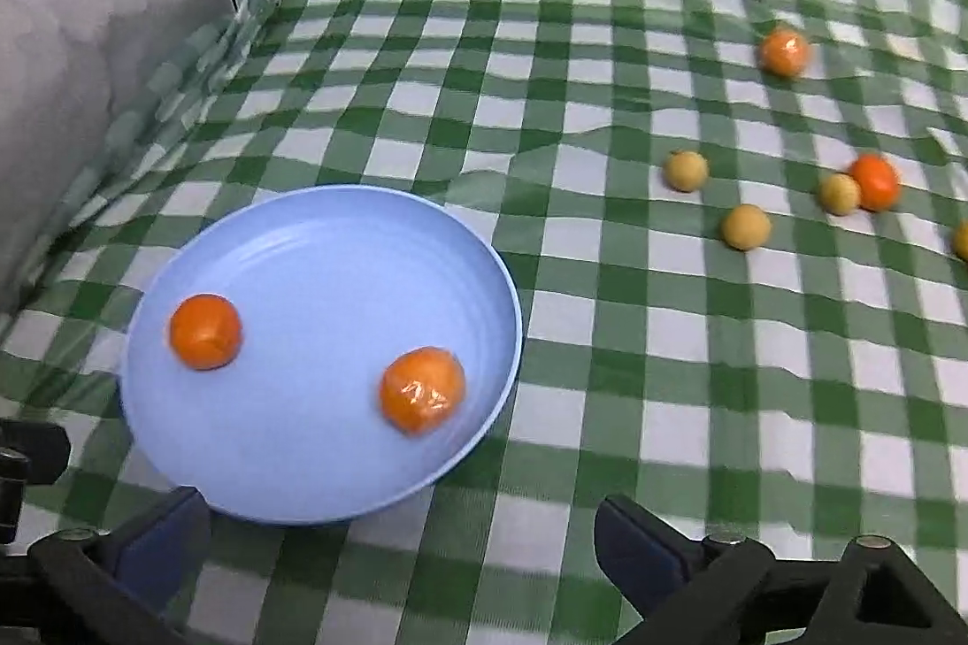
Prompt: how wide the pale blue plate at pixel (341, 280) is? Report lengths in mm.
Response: 197

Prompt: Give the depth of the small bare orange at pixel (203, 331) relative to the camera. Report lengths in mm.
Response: 316

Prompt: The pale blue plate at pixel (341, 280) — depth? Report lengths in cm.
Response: 35.5

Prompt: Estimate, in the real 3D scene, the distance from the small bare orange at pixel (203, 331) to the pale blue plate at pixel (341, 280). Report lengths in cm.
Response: 8.1

